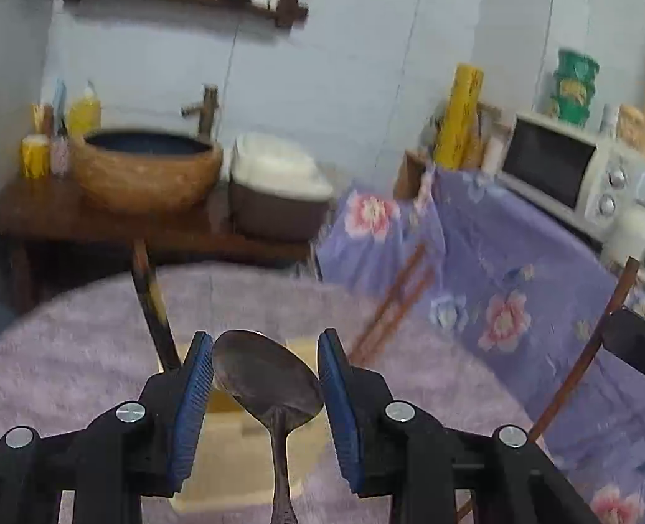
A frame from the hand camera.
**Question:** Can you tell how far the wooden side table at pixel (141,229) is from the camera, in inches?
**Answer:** From the viewpoint of this photo, the wooden side table at pixel (141,229) is 28.6 inches away.

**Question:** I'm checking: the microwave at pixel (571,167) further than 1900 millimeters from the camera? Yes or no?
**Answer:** no

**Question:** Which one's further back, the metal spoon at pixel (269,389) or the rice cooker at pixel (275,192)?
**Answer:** Between the metal spoon at pixel (269,389) and the rice cooker at pixel (275,192), the greater distance from the camera belongs to the rice cooker.

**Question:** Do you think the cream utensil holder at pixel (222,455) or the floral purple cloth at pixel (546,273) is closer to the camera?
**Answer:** Between the cream utensil holder at pixel (222,455) and the floral purple cloth at pixel (546,273), the one closer to the camera is the cream utensil holder.

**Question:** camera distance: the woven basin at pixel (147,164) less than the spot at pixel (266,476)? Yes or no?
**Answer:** no

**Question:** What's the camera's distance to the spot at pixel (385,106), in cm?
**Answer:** The spot at pixel (385,106) lies at roughly 126.3 centimeters from the camera.

